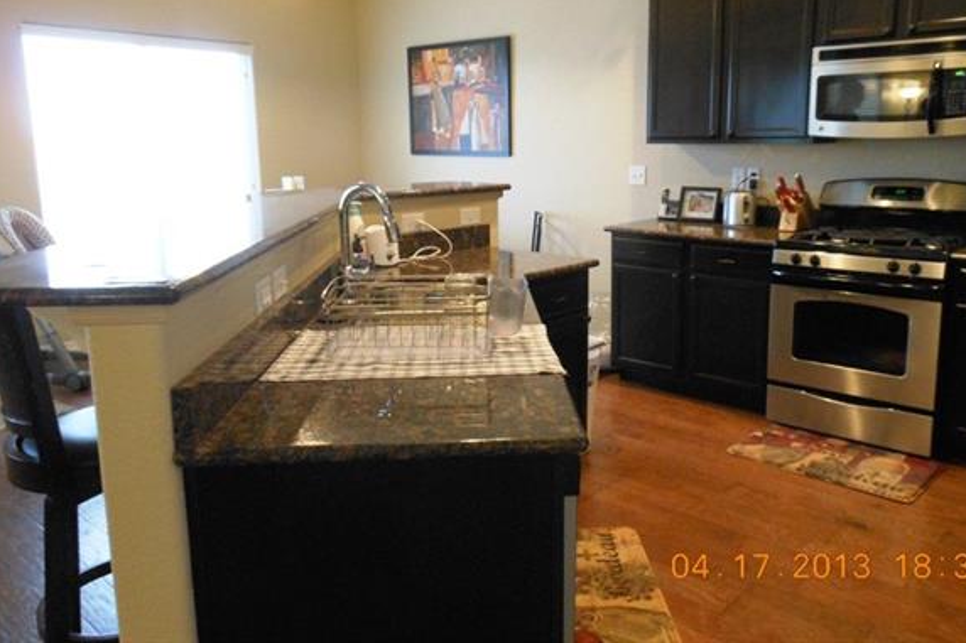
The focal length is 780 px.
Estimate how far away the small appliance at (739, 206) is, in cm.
439.1
